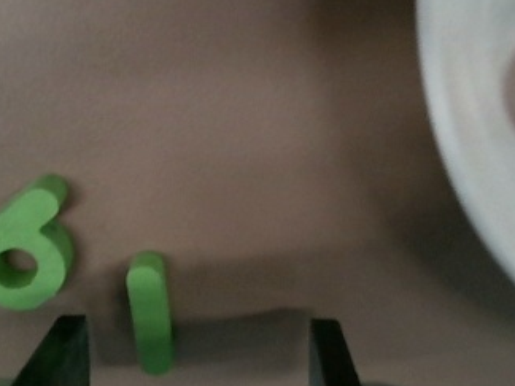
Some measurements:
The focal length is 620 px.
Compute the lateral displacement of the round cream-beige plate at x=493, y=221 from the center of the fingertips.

60 mm right, more or less.

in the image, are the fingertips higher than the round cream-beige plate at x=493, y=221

No.

